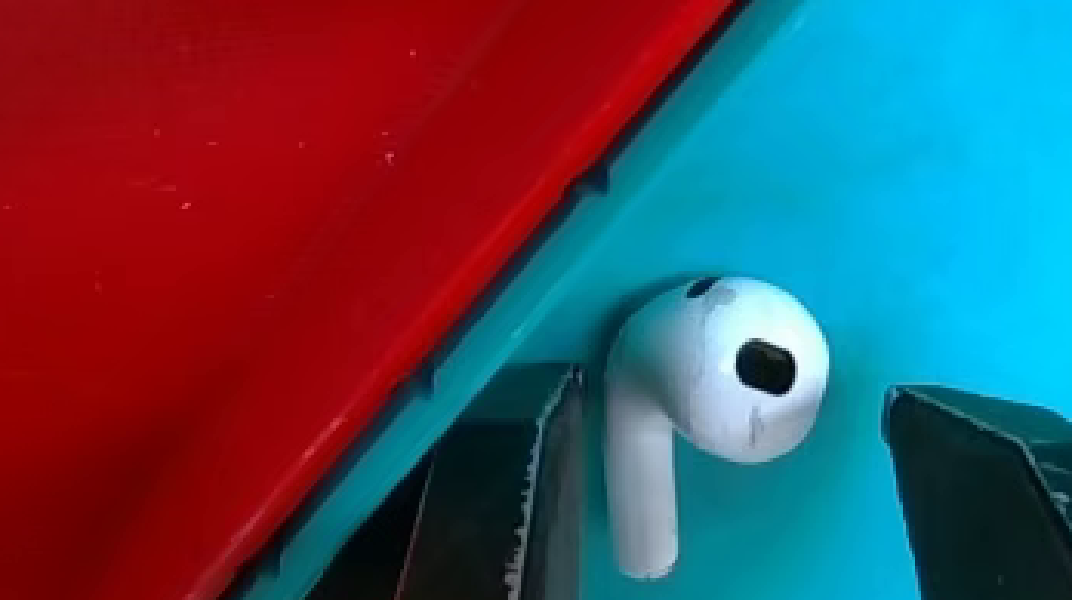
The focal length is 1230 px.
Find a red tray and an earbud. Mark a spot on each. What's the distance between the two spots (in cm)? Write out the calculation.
Red tray: at (124, 130), depth ≈ 9.1 cm
Earbud: at (719, 361), depth ≈ 9.7 cm
Difference in the image plane ≈ 4.8 cm
Depth difference = 9.7 - 9.1 = 0.6 cm
Straight-line distance = √(difference in the image plane² + depth difference²) = √(4.8² + 0.6²) = 4.8 cm
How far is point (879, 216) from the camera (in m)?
0.10
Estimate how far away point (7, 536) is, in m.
0.10
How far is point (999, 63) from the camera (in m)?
0.10
